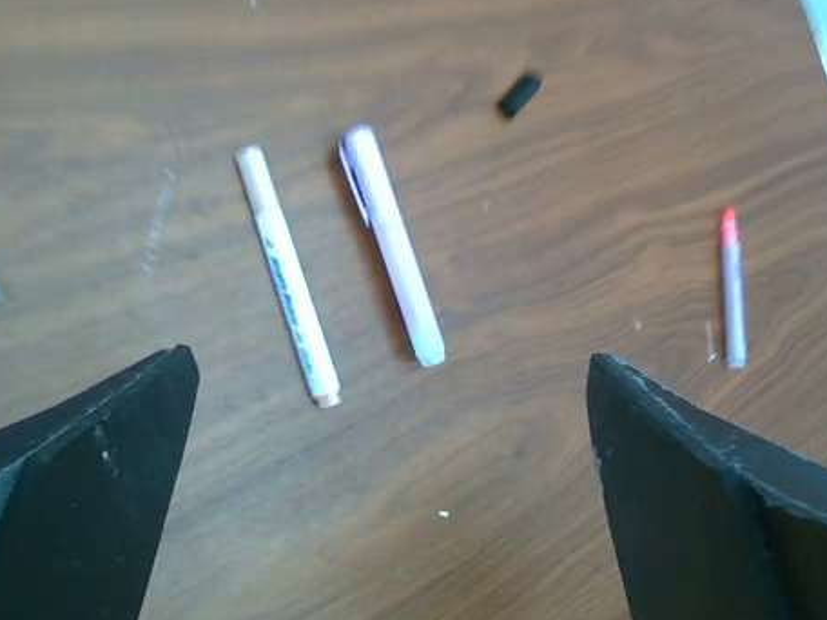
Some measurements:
Operator: To set a cup down as far from the white pen at (x=285, y=276) as possible, which side of the image should it go on, left or right? Format: JSON
Robot: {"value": "right"}
Operator: To centre the white pen at (x=285, y=276) in the photo, should the white pen at (x=285, y=276) be slid left or right, as seen from the camera? Format: JSON
Robot: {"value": "right"}
Operator: If the wrist rolled 180 degrees so the camera is upside down, would the black cap at (x=519, y=93) show up to the left or right of the lilac pen at (x=392, y=247)? Format: JSON
Robot: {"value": "left"}
Operator: If something is placed just left of the lilac pen at (x=392, y=247) in the picture, is it on the side of the lilac pen at (x=392, y=247) that faces the black cap at (x=519, y=93)? Format: JSON
Robot: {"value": "no"}
